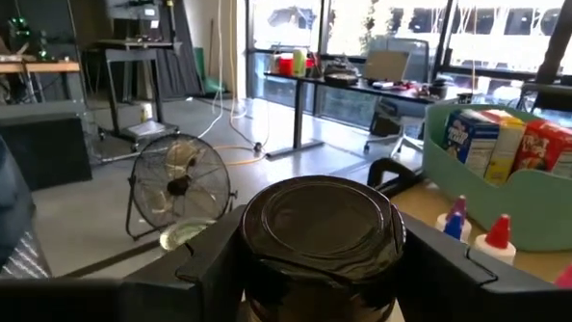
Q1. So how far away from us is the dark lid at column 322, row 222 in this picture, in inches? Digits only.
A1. 3.4

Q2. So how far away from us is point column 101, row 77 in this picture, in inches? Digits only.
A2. 129.5

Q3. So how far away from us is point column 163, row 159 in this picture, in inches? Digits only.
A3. 64.6

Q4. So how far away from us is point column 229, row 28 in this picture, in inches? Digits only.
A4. 179.0

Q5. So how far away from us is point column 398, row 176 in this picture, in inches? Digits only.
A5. 22.1

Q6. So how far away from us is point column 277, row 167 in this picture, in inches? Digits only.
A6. 110.9

